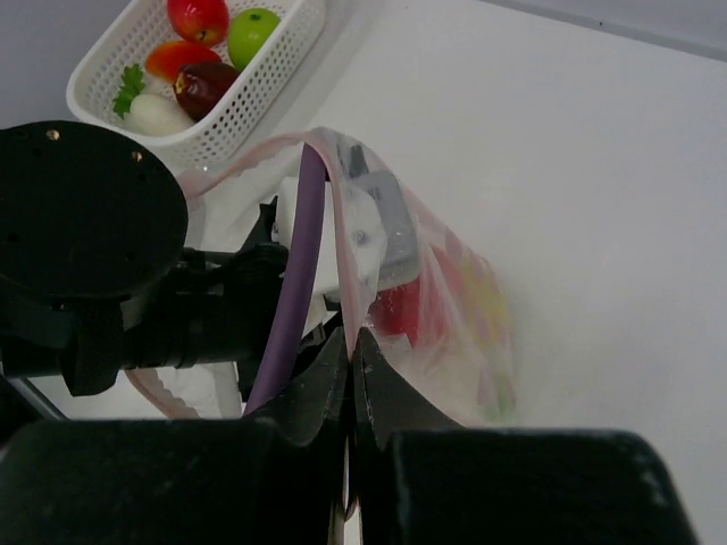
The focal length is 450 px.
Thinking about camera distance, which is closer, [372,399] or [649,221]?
[372,399]

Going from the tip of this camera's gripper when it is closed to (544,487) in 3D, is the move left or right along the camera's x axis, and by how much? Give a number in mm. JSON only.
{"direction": "right", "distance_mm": 17}

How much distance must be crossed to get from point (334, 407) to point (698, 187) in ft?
1.613

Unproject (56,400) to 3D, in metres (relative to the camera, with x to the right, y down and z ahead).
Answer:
(-0.336, 0.136, 0.481)

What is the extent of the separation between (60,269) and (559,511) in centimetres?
12.9

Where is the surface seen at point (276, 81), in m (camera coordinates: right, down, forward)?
(-0.108, -0.243, 0.551)

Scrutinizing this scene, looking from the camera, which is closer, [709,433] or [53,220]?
[53,220]

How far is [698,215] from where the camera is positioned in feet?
1.375

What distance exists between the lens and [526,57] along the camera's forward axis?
533 millimetres

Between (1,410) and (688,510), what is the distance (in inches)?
25.50

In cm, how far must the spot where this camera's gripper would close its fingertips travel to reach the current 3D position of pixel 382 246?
3.4

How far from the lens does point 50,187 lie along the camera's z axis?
0.119 meters

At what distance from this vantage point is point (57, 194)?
12.0 centimetres

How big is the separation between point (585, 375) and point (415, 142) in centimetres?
30.6

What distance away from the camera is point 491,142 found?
0.496 m

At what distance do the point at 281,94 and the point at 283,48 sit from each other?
6.5cm

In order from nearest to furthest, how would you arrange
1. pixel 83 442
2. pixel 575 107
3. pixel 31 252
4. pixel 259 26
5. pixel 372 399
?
pixel 83 442
pixel 372 399
pixel 31 252
pixel 575 107
pixel 259 26

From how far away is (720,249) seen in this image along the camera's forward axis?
403 millimetres

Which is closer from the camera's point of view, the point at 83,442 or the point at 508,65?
the point at 83,442

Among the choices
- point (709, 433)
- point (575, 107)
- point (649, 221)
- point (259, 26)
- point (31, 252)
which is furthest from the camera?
point (259, 26)

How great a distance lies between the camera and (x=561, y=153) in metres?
0.472

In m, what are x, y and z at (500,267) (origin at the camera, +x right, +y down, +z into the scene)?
(0.135, -0.009, 0.438)

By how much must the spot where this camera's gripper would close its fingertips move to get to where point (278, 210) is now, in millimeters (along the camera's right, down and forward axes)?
(-37, -52, 64)

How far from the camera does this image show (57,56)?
2.077ft

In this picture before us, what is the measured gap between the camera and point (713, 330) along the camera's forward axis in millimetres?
378

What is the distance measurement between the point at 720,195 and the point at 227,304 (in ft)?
1.541

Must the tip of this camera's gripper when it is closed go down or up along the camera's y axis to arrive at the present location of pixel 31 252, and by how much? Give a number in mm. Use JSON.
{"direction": "up", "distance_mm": 26}
